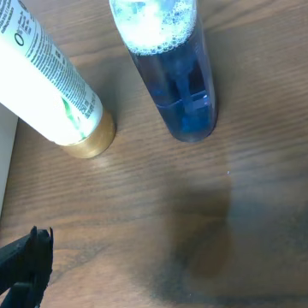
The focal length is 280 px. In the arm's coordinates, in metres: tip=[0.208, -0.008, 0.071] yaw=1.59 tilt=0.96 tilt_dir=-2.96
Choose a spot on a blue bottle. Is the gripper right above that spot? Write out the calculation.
Blue bottle: pixel (174, 72)
Going straight down, the gripper lands at: (218, 279)
Error right in the image ~ -0.010 m
Error up in the image ~ 0.096 m
Image right, in the arm's axes = (cos(yaw), sin(yaw)) = (cos(1.59), sin(1.59)) = (-0.019, 1.000)
Image up, in the arm's axes = (-sin(yaw), cos(yaw)) = (-1.000, -0.019)
Move = error right * image right + error up * image up = -0.010 * (-0.019, 1.000) + 0.096 * (-1.000, -0.019) = (-0.096, -0.012) m
Goal = tip + move = (0.208, -0.008) + (-0.096, -0.012) = (0.112, -0.020) m
Distance to move = sqrt((-0.096)**2 + (-0.012)**2) = 0.097 m
Lined up (within 0.02 m)? 0.097 >= 0.02, so no
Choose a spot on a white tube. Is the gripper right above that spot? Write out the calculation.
White tube: pixel (23, 60)
Going straight down, the gripper lands at: (218, 279)
Error right in the image ~ -0.086 m
Error up in the image ~ 0.098 m
Image right, in the arm's axes = (cos(yaw), sin(yaw)) = (cos(1.59), sin(1.59)) = (-0.019, 1.000)
Image up, in the arm's axes = (-sin(yaw), cos(yaw)) = (-1.000, -0.019)
Move = error right * image right + error up * image up = -0.086 * (-0.019, 1.000) + 0.098 * (-1.000, -0.019) = (-0.096, -0.088) m
Goal = tip + move = (0.208, -0.008) + (-0.096, -0.088) = (0.112, -0.096) m
Distance to move = sqrt((-0.096)**2 + (-0.088)**2) = 0.130 m
Lined up (within 0.02 m)? 0.130 >= 0.02, so no
